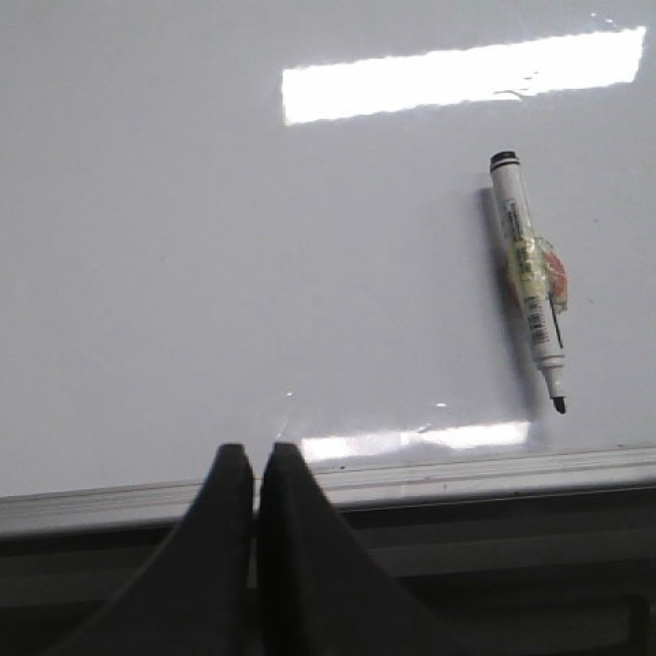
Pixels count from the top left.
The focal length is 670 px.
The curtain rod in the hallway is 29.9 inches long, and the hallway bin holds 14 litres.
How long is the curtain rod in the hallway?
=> 29.9 inches
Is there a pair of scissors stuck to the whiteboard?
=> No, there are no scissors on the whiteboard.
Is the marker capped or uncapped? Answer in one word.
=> Uncapped
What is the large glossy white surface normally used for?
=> Writing and drawing with markers
Operator check: the marker seen at (529, 278) left or right of TCP? Answer in a sentence.
=> Pretty sure it's right.
